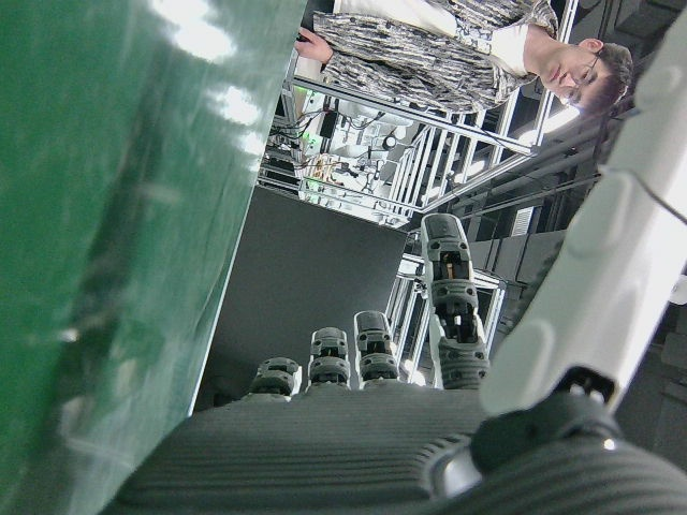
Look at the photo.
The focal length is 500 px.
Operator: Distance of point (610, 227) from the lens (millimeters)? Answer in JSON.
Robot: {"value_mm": 71}
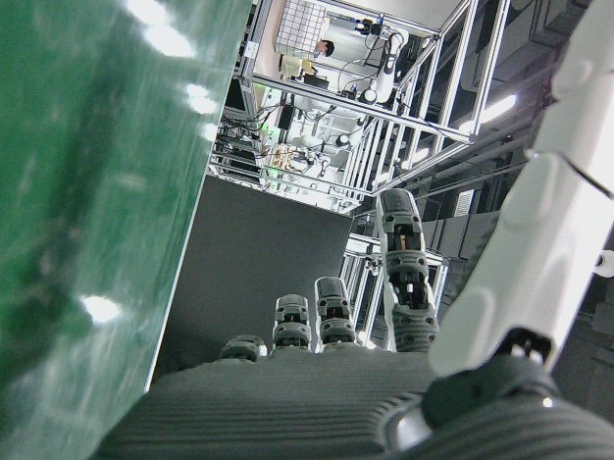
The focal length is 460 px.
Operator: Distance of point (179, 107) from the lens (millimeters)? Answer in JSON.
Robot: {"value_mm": 175}
